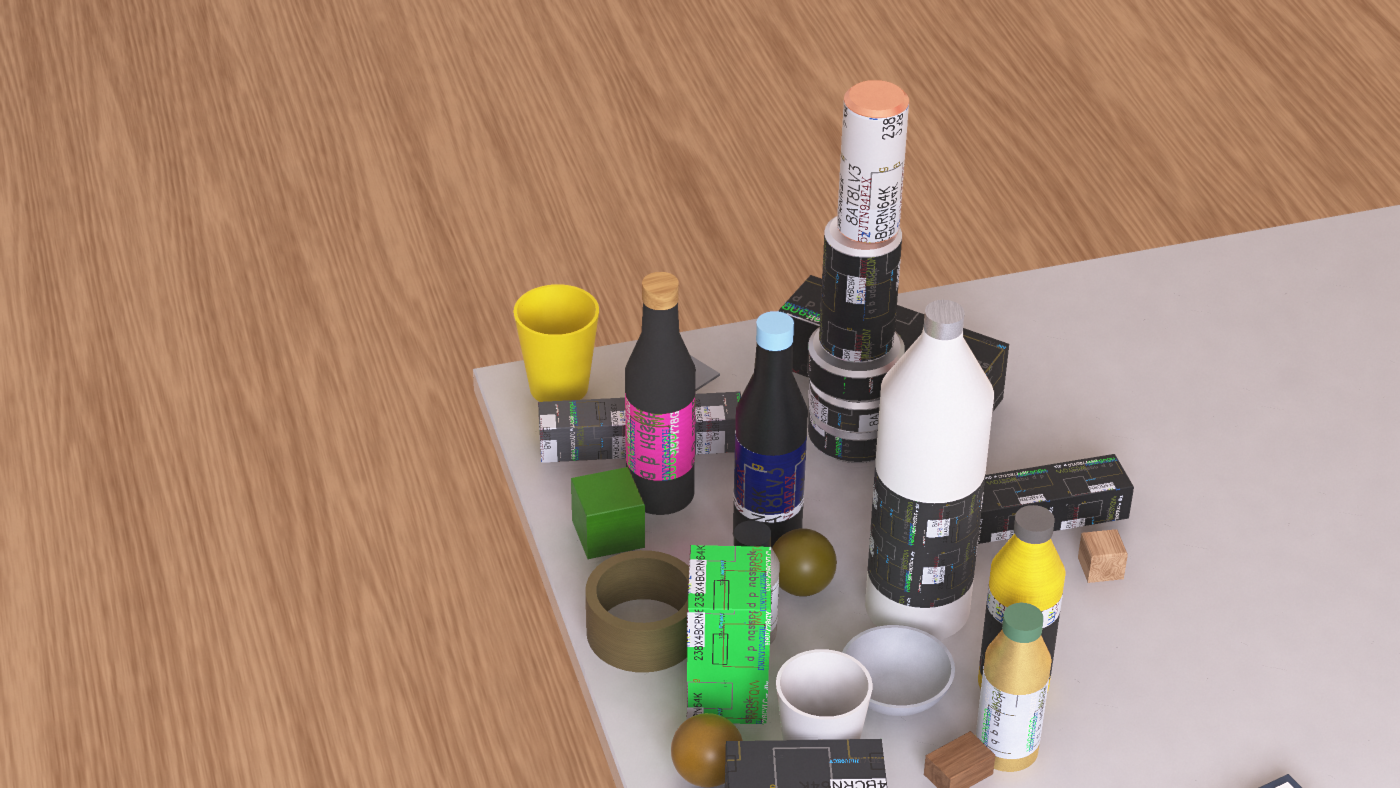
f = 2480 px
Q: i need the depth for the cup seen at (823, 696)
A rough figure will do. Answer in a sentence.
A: Looking through the camera, the cup seen at (823, 696) is about 1.9m away.
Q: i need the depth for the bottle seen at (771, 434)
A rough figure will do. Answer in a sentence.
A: Looking through the camera, the bottle seen at (771, 434) is about 2.0m away.
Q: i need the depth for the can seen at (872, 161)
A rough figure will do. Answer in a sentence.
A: Looking through the camera, the can seen at (872, 161) is about 2.0m away.
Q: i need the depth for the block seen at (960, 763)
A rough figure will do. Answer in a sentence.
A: Looking through the camera, the block seen at (960, 763) is about 1.9m away.
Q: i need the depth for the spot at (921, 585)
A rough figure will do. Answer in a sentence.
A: Looking through the camera, the spot at (921, 585) is about 2.0m away.
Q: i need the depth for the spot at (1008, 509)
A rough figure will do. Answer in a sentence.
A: Looking through the camera, the spot at (1008, 509) is about 2.1m away.
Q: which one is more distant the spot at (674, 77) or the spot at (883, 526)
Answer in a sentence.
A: Ranking the spot at (674, 77) and the spot at (883, 526) by depth, the farther comes out as the spot at (674, 77).
